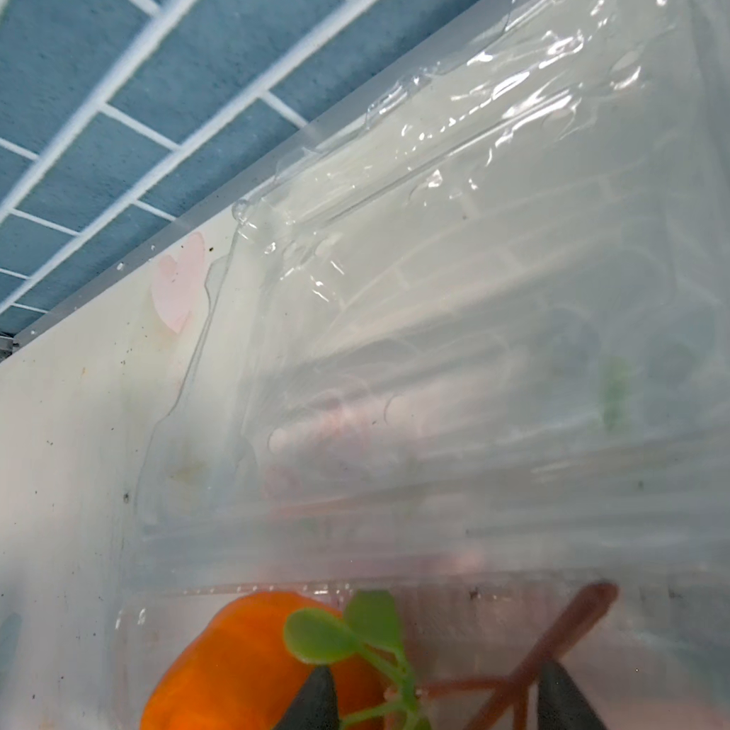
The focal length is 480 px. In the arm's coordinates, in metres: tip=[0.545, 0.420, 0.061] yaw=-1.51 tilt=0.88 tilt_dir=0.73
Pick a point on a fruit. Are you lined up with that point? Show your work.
Fruit: pixel (226, 692)
Spot straight below the gripper: (515, 640)
Gap right in the image ≈ -0.053 m
Gap up in the image ≈ -0.010 m
Image right, in the arm's axes = (cos(yaw), sin(yaw)) = (cos(-1.51), sin(-1.51)) = (0.061, -0.998)
Image up, in the arm's axes = (-sin(yaw), cos(yaw)) = (0.998, 0.061)
Move = gap right × image right + gap up × image up = -0.053 × (0.061, -0.998) + (-0.010) × (0.998, 0.061) = (-0.013, 0.052) m
New position = tip + move = (0.545, 0.420) + (-0.013, 0.052) = (0.532, 0.472) m
Length of the move = √((-0.013)² + 0.052²) = 0.054 m
Lined up (within 0.02 m)? 0.054 ≥ 0.02, so no
